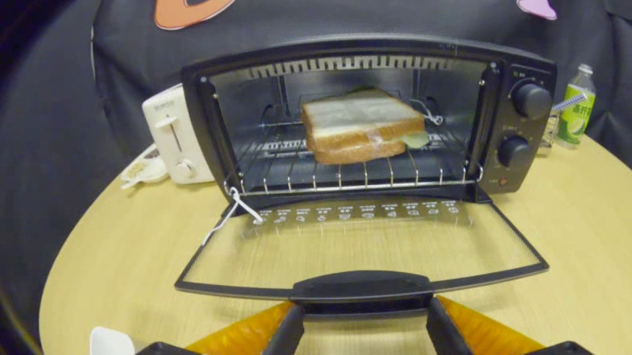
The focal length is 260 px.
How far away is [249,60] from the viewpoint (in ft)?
0.563

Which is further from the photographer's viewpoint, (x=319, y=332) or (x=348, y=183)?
(x=348, y=183)

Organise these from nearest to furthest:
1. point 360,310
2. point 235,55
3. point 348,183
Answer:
point 360,310, point 235,55, point 348,183

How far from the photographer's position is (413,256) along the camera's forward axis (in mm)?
205

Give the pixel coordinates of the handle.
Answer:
(361, 288)

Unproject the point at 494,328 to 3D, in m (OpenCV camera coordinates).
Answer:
(0.077, 0.077, 0.076)

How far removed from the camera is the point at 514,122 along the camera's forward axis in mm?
169

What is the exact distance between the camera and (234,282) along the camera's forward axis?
0.673ft

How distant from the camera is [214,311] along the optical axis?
0.186 metres

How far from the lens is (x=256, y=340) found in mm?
91

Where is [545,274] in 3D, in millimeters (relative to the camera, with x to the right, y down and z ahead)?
(200, 96, 146)

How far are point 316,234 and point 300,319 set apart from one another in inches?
4.92

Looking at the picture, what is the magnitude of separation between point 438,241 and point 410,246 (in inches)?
1.13

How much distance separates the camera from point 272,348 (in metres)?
0.086

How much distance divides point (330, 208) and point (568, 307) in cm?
27.2

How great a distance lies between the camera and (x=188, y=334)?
165 mm

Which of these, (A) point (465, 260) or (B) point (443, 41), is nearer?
(B) point (443, 41)

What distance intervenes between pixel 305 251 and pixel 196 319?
0.431 ft
